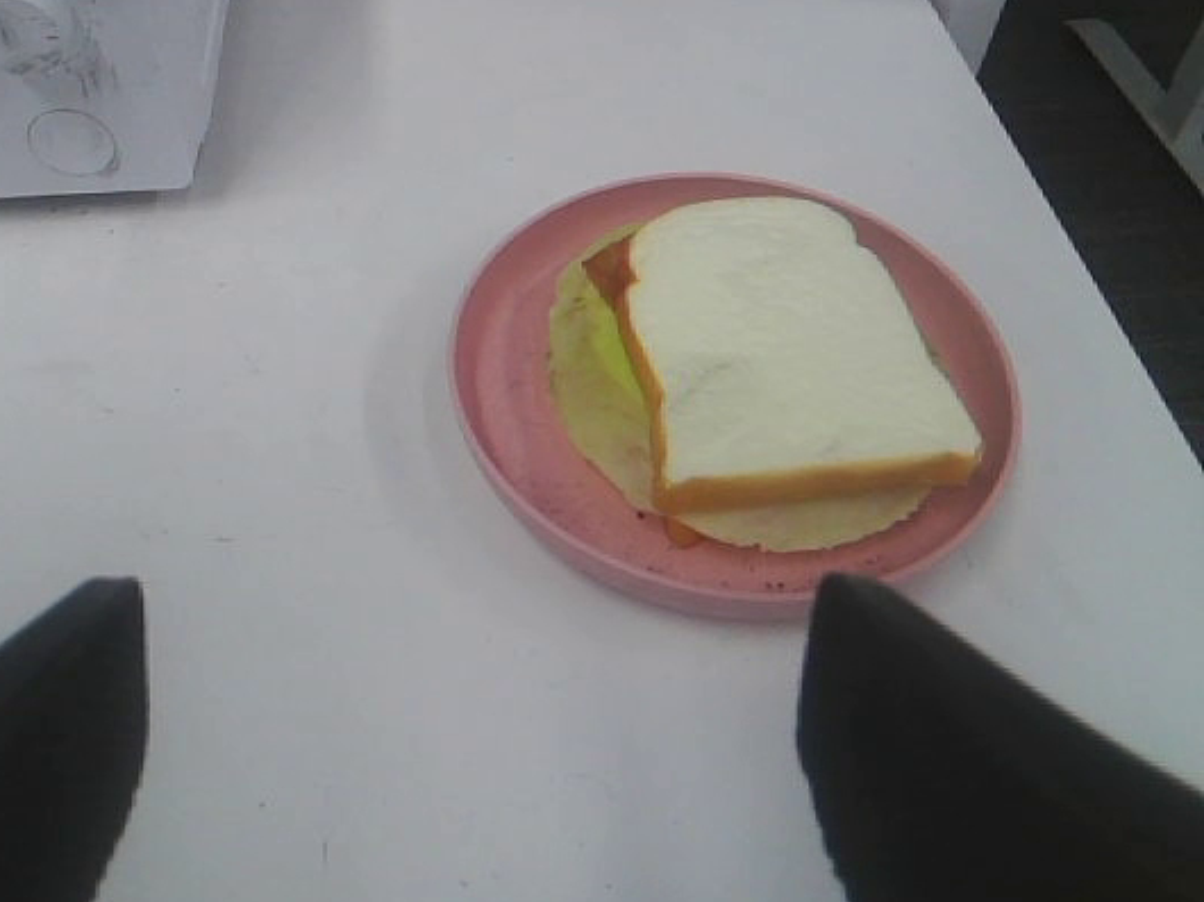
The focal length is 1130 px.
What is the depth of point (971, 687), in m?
0.093
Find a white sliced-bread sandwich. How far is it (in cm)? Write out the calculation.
Pixel: (791, 382)
Endpoints: (647, 396), (913, 318)
Size in pixels = sqrt((913 - 647)^2 + (396 - 318)^2) = 277 px
True size: about 10.4 cm
Distance from the camera = focal length * true size / size in pixels = 1130 * 10.4 / 277 = 42.4 cm
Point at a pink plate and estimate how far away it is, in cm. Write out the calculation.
Pixel: (571, 507)
Endpoints: (455, 396), (1016, 396)
Size in pixels = 1016 - 455 = 561 px
True size: about 20.7 cm
Distance from the camera = focal length * true size / size in pixels = 1130 * 20.7 / 561 = 41.7 cm
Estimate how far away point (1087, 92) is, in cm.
174.1
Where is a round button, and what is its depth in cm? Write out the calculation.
Pixel: (71, 139)
Endpoints: (28, 142), (114, 142)
Size in pixels = 114 - 28 = 86 px
True size: about 3.6 cm
Distance from the camera = focal length * true size / size in pixels = 1130 * 3.6 / 86 = 47.3 cm
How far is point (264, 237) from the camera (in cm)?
52.3
